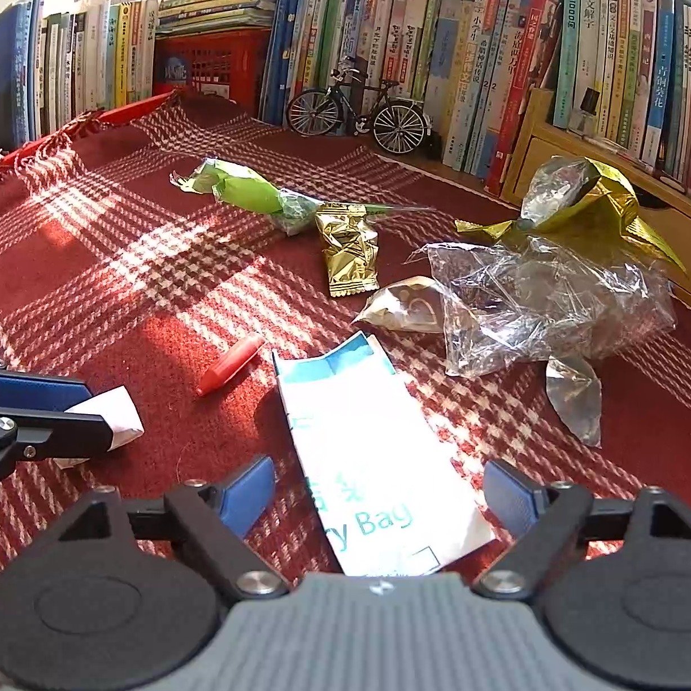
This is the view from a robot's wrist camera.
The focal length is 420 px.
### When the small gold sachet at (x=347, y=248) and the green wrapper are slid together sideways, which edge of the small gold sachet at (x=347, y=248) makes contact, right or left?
left

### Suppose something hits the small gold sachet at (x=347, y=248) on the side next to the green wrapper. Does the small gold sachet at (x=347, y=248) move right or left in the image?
right

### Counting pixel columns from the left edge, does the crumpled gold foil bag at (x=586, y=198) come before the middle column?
no

